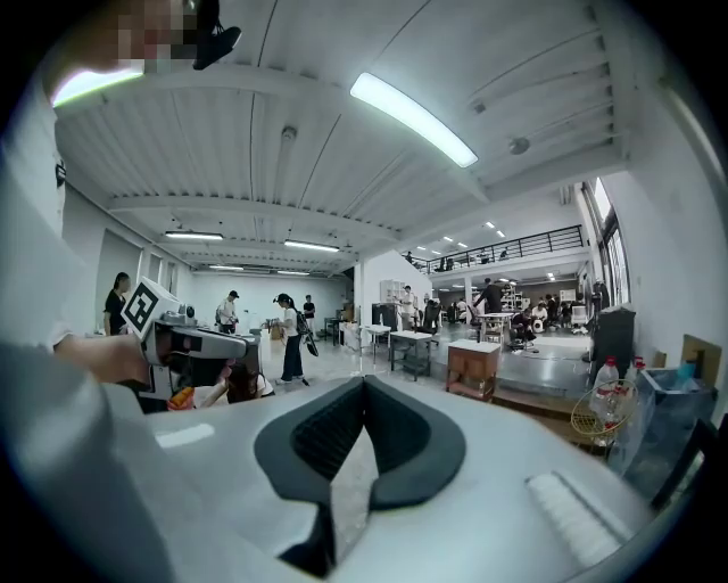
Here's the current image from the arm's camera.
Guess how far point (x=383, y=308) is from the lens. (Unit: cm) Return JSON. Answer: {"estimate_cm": 445.7}
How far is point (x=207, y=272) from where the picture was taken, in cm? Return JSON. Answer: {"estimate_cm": 440.1}
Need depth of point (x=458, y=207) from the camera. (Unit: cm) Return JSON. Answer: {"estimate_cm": 231.1}
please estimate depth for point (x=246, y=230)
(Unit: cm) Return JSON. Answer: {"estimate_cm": 310.1}
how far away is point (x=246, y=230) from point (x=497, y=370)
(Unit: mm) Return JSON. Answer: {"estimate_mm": 5244}
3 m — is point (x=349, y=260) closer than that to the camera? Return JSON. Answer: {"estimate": false}
